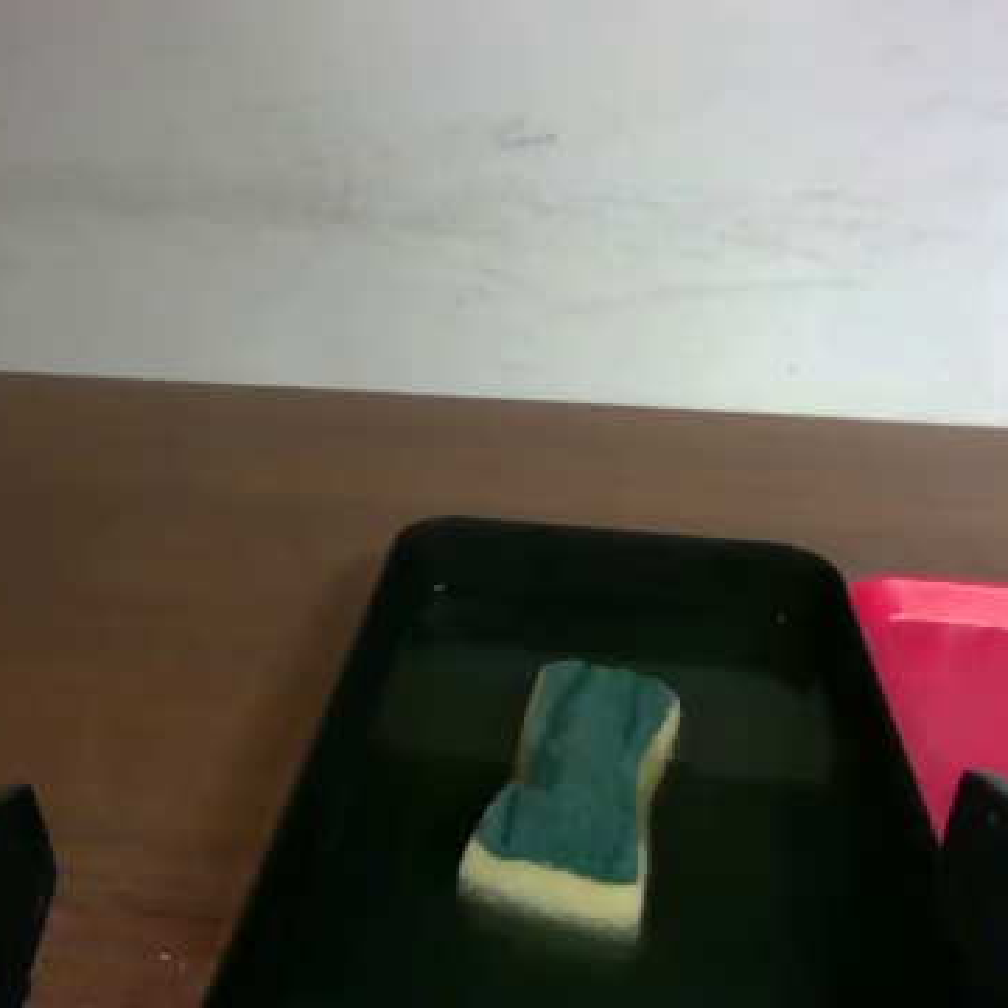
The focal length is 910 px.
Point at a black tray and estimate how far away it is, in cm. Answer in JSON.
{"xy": [791, 908], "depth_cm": 27.8}
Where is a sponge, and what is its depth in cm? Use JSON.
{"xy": [553, 866], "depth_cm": 25.9}
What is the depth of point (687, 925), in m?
0.273
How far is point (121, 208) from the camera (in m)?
0.600
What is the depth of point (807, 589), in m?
0.387
